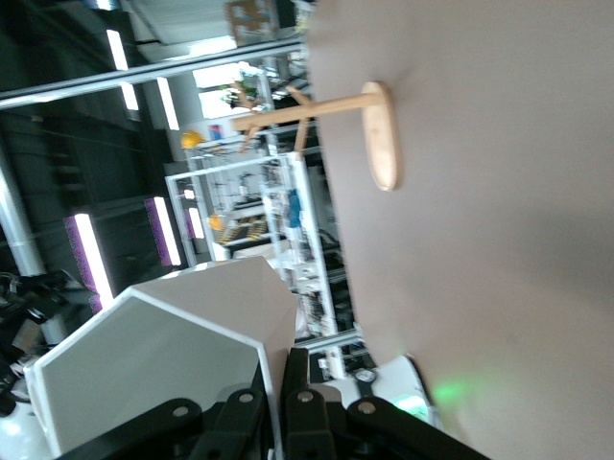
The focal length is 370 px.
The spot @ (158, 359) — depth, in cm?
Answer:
17.9 cm.
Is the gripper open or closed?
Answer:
The gripper looks closed or nearly closed, with its black fingers close together.
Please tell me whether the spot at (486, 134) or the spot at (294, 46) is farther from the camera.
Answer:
Probably the spot at (294, 46).
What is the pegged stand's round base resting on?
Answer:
The round base is resting on the plain, light brownish tabletop.
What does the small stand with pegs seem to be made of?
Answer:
Light-coloured wood
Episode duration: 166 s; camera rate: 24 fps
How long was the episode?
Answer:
The episode lasted 166 s.
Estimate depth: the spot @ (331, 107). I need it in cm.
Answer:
I'd say 70.8 cm.
